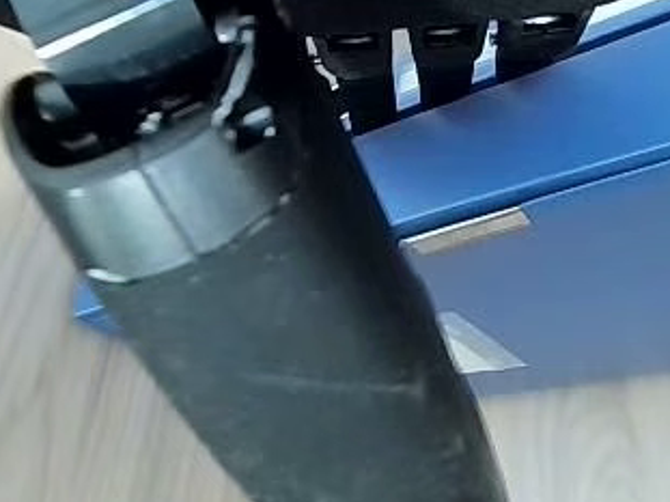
What's the range from the camera to pixel [272, 429]? Round it. The depth is 3 inches.
So is pixel [332, 304] further from the camera than 1.2 inches, would you say? yes
How far is pixel [444, 403] from me, looking through this camera? Round it. Looks like 3 inches.
From the camera, how far is pixel [492, 468]? Round it. Approximately 4 inches.
From this vantage point, how far off is pixel [350, 266]? Round it. Its depth is about 3 inches.
Report the point-to-point distance between pixel [419, 462] and pixel [350, 266]. Round it. Roughly 1 inch in a straight line.
Has pixel [419, 462] got more than 2 inches of space between it and the camera? yes
